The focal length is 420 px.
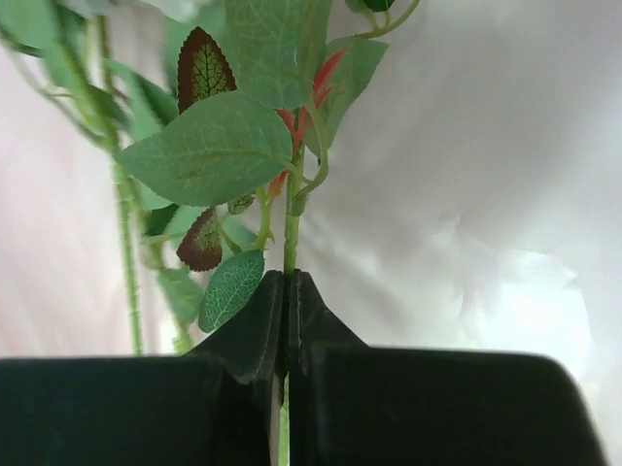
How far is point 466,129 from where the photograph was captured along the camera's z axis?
0.484 ft

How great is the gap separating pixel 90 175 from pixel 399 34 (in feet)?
0.603

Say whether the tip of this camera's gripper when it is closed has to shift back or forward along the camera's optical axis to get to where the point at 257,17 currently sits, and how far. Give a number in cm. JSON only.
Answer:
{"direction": "back", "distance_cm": 5.1}

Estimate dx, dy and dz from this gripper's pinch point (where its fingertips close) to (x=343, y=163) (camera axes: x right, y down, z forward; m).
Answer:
(0.028, -0.045, 0.020)

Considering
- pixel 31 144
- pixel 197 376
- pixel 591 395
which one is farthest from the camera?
pixel 31 144

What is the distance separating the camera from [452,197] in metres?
0.156

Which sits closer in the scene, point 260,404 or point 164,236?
point 260,404

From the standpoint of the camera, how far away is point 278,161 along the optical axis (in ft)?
0.365

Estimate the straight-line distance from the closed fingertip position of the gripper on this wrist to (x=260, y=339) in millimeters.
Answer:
64

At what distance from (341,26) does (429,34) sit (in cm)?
3.2

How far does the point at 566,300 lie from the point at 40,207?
0.960 ft

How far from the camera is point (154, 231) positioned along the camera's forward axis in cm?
16.7

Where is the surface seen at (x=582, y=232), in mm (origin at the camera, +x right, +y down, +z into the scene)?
(90, 0, 143)

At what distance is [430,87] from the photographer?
0.148 meters

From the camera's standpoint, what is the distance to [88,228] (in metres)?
0.247

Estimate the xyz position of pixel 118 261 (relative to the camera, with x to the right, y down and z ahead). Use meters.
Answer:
(-0.117, 0.017, 0.245)

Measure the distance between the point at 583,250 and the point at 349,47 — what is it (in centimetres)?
10.3

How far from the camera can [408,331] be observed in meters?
0.180

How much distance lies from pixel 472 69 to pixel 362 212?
2.54 inches

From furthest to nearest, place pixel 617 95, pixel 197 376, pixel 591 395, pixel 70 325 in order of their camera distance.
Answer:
pixel 70 325 > pixel 591 395 > pixel 617 95 > pixel 197 376

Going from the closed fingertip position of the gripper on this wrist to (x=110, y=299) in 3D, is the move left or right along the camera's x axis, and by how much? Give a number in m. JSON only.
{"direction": "left", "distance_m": 0.114}

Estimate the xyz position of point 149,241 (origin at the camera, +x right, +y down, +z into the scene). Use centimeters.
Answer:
(-6.8, 0.3, 17.0)

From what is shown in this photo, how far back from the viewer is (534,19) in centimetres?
13.1

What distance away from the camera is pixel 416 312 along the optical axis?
0.176 meters

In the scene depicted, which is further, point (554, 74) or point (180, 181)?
point (554, 74)

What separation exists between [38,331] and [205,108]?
0.298m
